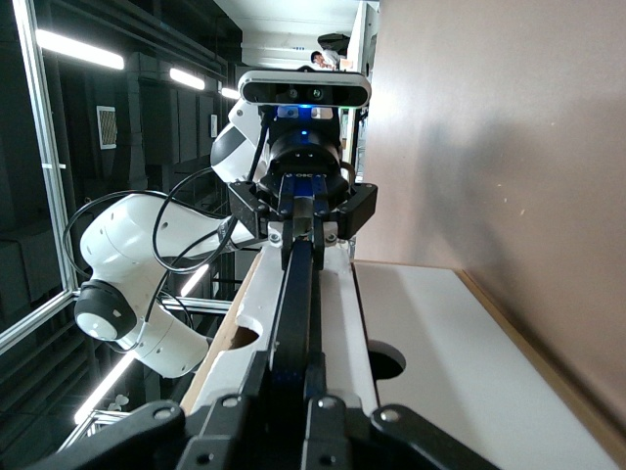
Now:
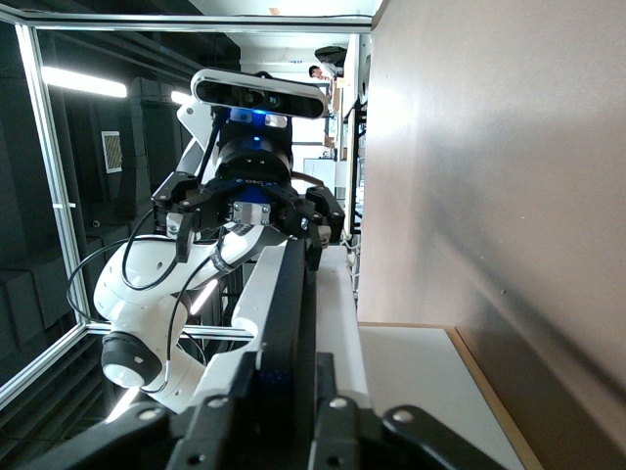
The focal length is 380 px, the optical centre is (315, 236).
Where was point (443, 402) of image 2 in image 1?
[456, 329]
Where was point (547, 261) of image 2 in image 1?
[588, 156]
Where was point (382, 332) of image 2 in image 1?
[387, 269]
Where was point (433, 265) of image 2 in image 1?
[441, 213]
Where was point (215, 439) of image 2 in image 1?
on the gripper
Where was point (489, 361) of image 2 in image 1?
[506, 291]
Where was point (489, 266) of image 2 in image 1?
[510, 189]
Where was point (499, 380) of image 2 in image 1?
[517, 307]
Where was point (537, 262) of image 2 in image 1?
[574, 162]
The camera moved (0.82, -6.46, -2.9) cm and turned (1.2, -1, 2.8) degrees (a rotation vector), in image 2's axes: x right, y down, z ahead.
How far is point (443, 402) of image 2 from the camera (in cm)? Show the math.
Match in image 1: (456, 329)
Lens distortion: small
Without the rotation = (456, 329) rotated by (-1.2, 1, -2.8) degrees = (469, 331)
Shift in y = 331 − 402 = -71 px
Pixels from centre = 331 − 236 = 95 px
Depth = (focal length × move down − pixels from centre × move ahead) ÷ shift = (380 × (-6.46) − 95 × (-2.9)) ÷ (-71) = (-2454.8 − (-275.5)) ÷ (-71) = -2179.3 ÷ (-71) = 30.7 cm
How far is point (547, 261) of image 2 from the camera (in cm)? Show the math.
Match in image 1: (588, 156)
Lens distortion: small
Without the rotation = (588, 156) rotated by (-1.2, 1, -2.8) degrees = (593, 150)
Shift in y = 150 − 261 = -111 px
Pixels from centre = 150 − 236 = -86 px
Depth = (focal length × move down − pixels from centre × move ahead) ÷ shift = (380 × (-6.46) − (-86) × (-2.9)) ÷ (-111) = (-2454.8 − 249.4) ÷ (-111) = -2704.2 ÷ (-111) = 24.4 cm
